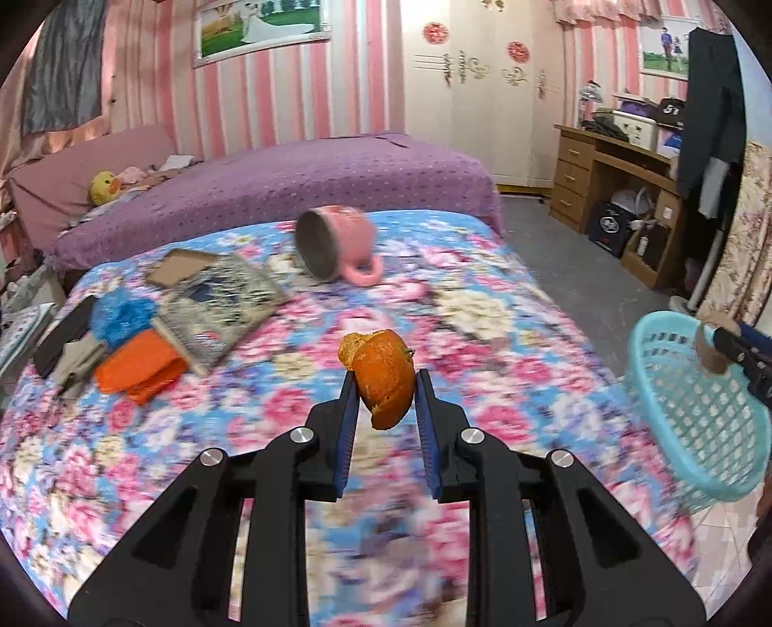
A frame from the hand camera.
Q1. The pink mug: how wide, in centimetres?
A1. approximately 8.7 cm

Q2. From where this photo was taken, how far away is the floral bedspread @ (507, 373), in centimetres?
A2. approximately 20.2 cm

Q3. Kindly provide the distance between the pink mug @ (320, 238) and the floral bedspread @ (507, 373). Measure in centimetres.
A3. approximately 23.8 cm

